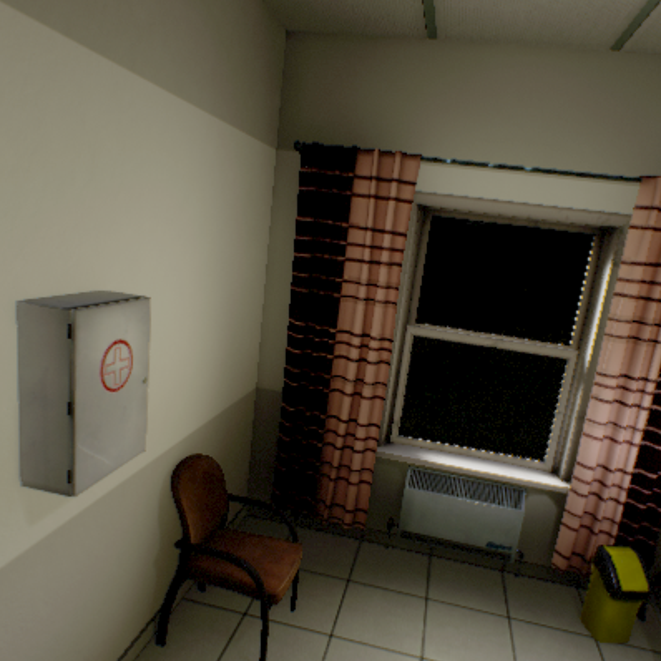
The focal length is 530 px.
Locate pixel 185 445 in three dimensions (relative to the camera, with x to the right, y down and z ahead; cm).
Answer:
(-76, 62, 281)

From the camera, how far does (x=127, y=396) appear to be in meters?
1.85

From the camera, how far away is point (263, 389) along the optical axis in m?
3.79

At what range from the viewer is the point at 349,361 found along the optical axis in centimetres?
343

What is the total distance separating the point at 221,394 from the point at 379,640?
64.9 inches

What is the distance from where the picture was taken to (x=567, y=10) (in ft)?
8.46

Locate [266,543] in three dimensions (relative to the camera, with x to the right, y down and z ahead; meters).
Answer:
(-0.34, 1.17, 2.84)

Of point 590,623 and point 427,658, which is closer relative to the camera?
point 427,658

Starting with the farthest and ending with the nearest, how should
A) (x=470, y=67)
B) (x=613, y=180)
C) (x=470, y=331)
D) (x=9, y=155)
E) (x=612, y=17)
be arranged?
1. (x=470, y=331)
2. (x=470, y=67)
3. (x=613, y=180)
4. (x=612, y=17)
5. (x=9, y=155)

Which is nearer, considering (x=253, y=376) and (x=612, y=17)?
(x=612, y=17)

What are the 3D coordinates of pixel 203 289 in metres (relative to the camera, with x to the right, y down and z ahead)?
(-0.65, -0.20, 2.77)

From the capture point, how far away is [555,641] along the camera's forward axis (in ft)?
9.64

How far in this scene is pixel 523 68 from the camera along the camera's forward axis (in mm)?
3114

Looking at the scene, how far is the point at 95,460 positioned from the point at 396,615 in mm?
2150

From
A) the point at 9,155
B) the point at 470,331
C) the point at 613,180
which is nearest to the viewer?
the point at 9,155

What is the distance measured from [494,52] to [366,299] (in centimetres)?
161

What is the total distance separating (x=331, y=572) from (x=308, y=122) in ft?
9.47

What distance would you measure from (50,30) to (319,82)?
2.05m

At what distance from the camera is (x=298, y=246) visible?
11.3 feet

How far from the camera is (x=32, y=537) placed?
5.83 ft

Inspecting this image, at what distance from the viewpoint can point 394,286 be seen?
11.1 feet

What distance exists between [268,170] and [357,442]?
1.84m

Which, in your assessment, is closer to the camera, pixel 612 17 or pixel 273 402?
pixel 612 17
